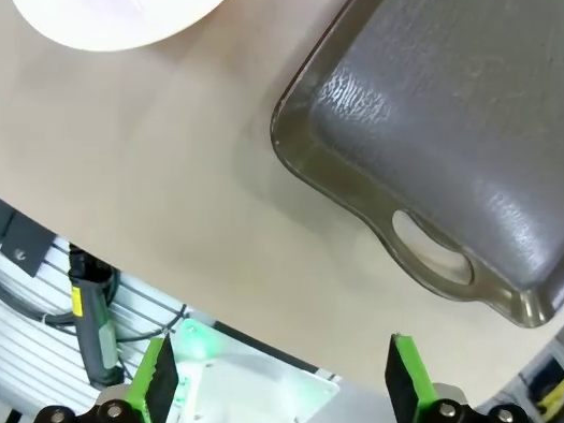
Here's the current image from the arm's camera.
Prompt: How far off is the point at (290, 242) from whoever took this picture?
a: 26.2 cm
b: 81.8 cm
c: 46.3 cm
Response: a

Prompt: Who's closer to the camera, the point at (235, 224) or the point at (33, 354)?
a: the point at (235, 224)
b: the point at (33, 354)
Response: a

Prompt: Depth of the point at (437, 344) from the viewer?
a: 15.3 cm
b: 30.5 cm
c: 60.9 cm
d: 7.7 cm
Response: b

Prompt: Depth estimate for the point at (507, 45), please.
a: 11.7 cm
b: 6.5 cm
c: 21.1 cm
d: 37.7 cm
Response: c

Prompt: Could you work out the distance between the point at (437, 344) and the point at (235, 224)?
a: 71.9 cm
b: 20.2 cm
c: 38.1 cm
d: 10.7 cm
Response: b

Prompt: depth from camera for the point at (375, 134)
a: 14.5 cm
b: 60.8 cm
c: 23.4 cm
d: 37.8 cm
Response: c

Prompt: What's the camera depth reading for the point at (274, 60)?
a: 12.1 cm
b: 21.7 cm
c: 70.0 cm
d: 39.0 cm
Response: b

